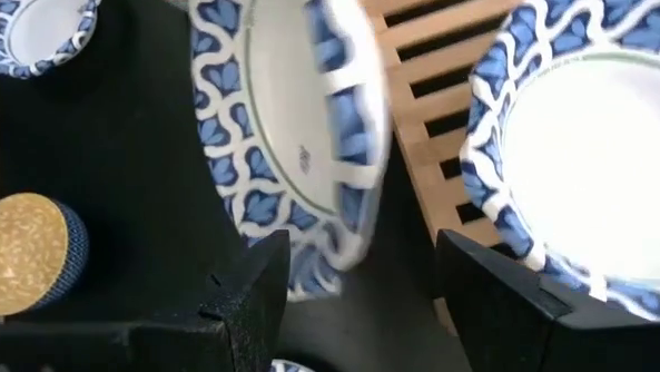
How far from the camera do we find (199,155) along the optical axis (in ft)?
1.408

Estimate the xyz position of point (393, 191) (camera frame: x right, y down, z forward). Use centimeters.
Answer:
(6.7, 0.5, 38.4)

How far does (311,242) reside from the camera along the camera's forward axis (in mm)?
181

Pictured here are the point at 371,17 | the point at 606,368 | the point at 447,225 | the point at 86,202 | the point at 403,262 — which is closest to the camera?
the point at 606,368

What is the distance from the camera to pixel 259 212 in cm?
22.1

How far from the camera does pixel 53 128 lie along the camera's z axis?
1.546 ft

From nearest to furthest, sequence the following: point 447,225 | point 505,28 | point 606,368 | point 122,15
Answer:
1. point 606,368
2. point 505,28
3. point 447,225
4. point 122,15

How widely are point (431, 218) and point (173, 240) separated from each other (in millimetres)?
313

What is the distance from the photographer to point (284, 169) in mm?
231

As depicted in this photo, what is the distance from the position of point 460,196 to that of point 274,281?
147 mm

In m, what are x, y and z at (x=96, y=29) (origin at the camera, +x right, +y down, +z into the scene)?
(-0.319, -0.213, 0.500)

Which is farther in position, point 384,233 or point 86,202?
point 86,202

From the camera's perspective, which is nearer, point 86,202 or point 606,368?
point 606,368

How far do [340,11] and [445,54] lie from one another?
5.47 inches

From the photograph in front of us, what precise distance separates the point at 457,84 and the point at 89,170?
0.437 meters

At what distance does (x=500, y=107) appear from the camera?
0.178 meters

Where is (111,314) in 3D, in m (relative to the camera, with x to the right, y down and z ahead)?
(-0.239, 0.141, 0.399)

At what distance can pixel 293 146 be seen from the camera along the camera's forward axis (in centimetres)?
22.2

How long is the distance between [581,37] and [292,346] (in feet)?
1.127

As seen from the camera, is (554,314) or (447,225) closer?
(554,314)

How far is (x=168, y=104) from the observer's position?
17.85 inches

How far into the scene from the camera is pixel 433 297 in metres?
0.353

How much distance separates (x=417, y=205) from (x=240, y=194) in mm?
209
